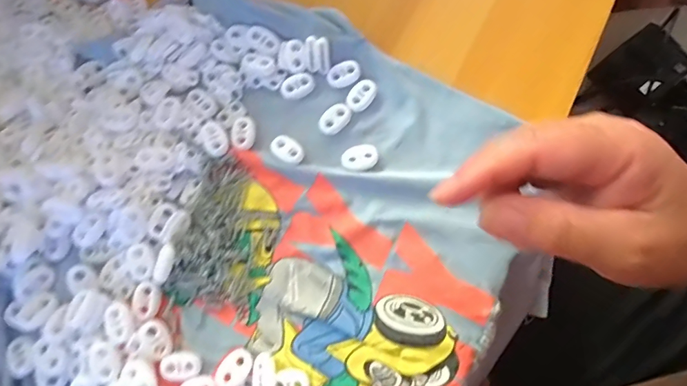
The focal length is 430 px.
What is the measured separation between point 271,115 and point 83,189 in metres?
0.120

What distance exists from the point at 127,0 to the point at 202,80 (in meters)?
0.090

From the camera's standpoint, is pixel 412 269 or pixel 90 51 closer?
pixel 412 269

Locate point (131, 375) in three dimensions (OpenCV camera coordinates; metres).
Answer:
(-0.115, 0.099, 0.232)

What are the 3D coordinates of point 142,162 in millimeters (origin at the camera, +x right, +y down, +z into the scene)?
(-122, -19, 262)

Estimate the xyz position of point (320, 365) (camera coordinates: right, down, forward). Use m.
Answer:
(-0.013, 0.096, 0.239)

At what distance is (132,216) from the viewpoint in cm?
25.3

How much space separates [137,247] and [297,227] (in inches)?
3.69

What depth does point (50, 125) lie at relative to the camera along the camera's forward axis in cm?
27.1

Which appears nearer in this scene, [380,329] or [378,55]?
[380,329]

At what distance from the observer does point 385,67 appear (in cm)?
27.9

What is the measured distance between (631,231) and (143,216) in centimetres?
24.7

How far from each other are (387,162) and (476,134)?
58 mm

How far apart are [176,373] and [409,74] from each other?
226 mm

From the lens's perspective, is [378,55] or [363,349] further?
[378,55]

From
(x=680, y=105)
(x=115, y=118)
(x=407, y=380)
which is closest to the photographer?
(x=407, y=380)

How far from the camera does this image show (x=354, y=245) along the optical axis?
25.6 centimetres

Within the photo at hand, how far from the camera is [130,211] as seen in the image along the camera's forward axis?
9.94 inches

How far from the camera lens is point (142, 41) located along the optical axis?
0.285 m

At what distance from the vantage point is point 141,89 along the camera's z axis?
282mm

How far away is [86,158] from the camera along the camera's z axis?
26.2cm

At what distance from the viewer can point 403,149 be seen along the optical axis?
0.881 feet

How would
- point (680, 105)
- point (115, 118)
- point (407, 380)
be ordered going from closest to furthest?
point (407, 380) < point (115, 118) < point (680, 105)
